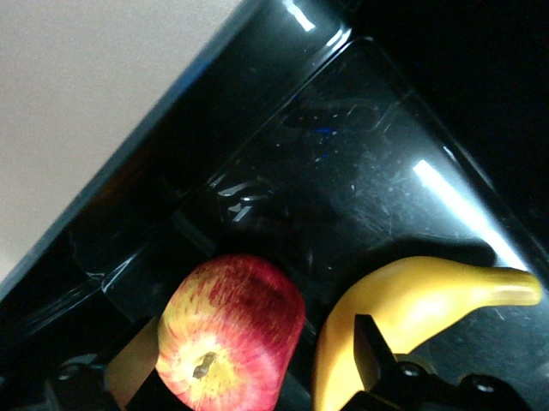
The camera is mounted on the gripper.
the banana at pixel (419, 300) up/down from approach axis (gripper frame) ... 2.3 cm up
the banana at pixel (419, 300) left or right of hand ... Right
